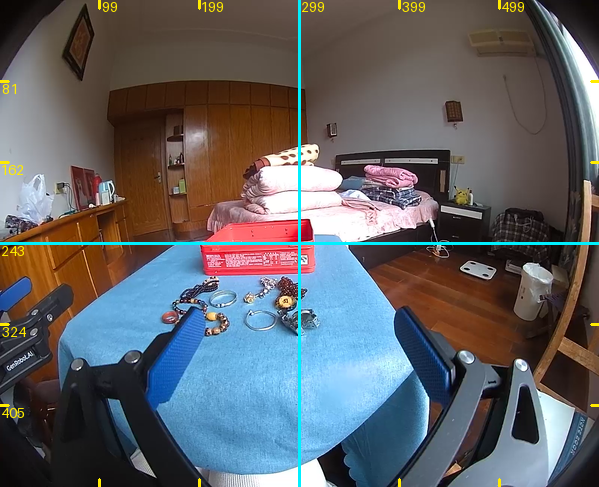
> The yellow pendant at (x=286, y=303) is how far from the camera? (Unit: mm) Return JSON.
{"result_mm": 352}
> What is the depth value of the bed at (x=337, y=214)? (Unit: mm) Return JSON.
{"result_mm": 1510}
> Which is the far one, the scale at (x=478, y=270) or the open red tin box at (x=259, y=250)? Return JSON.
{"result": "scale"}
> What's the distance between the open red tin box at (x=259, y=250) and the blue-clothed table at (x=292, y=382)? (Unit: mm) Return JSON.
{"result_mm": 291}
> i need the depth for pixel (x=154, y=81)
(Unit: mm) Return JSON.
{"result_mm": 2435}
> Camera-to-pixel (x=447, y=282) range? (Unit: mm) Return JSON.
{"result_mm": 1387}
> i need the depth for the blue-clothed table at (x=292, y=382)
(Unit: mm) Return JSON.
{"result_mm": 213}
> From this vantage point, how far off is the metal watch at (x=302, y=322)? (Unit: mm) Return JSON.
{"result_mm": 290}
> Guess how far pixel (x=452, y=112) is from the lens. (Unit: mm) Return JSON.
{"result_mm": 1790}
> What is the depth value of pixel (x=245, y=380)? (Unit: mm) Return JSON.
{"result_mm": 214}
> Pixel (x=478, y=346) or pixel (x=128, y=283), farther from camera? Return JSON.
{"result": "pixel (x=478, y=346)"}
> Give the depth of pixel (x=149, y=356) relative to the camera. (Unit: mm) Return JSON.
{"result_mm": 63}
